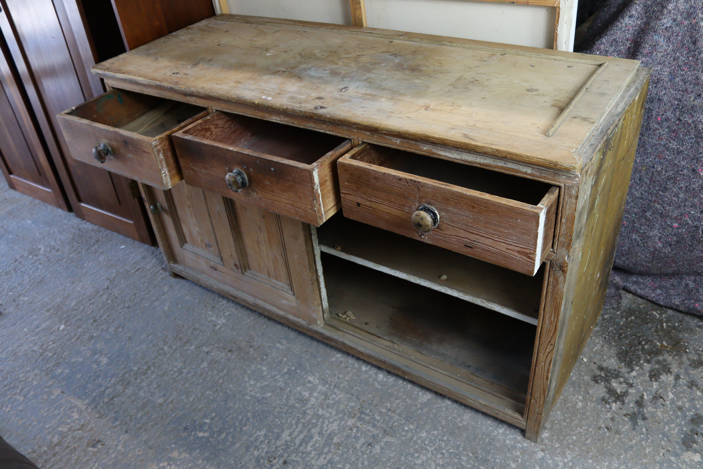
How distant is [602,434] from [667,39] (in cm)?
113

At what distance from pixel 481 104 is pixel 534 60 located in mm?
315

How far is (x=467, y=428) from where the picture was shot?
1.58m

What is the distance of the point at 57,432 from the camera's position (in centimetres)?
167

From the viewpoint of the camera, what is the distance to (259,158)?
1.29 metres

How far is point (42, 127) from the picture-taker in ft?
7.97

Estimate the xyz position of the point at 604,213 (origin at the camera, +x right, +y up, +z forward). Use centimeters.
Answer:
(63, 5, 137)

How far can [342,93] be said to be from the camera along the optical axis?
138cm

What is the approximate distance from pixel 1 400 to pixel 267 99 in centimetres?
132

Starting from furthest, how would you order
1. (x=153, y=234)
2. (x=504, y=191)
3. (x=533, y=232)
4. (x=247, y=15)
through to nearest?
1. (x=153, y=234)
2. (x=247, y=15)
3. (x=504, y=191)
4. (x=533, y=232)

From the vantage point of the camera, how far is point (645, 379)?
1.67m

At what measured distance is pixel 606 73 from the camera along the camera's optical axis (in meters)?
1.35

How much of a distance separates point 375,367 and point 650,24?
1.32 m

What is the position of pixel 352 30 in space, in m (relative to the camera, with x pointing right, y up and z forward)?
(0.00, 0.67, 1.81)

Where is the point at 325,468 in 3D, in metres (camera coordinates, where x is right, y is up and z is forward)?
(-0.07, -0.64, 1.50)

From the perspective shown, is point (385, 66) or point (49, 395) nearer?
point (385, 66)

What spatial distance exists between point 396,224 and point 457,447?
2.32 feet

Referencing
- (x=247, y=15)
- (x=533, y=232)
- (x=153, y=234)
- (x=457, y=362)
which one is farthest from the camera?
(x=153, y=234)

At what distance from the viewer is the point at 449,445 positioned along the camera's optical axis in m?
1.53

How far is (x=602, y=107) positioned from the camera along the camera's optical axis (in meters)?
1.20

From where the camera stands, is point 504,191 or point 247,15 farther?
point 247,15

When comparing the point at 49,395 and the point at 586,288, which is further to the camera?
the point at 49,395

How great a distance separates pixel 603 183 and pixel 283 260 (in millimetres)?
958
